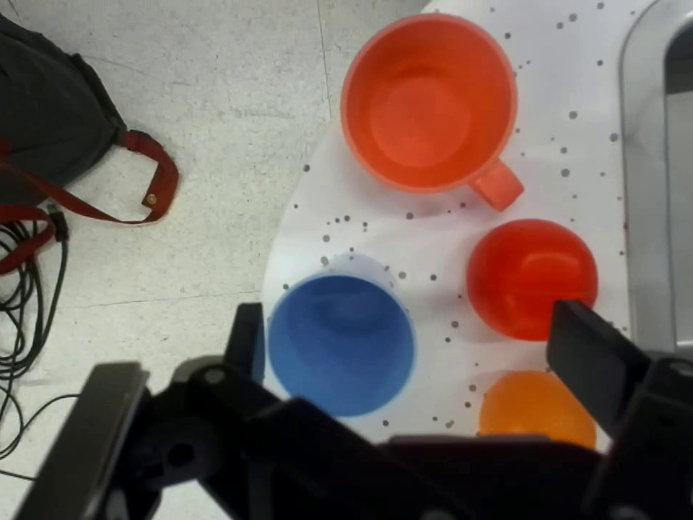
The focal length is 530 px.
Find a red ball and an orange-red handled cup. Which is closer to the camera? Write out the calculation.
Red ball: pixel (533, 279), depth ≈ 18.5 cm
Orange-red handled cup: pixel (429, 105), depth ≈ 21.2 cm
Compare the depths: 18.5 < 21.2
Closer: red ball
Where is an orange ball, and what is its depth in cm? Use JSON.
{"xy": [535, 407], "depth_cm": 19.9}
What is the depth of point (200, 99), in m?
0.78
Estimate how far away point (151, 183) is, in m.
0.80
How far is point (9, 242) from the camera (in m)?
0.85
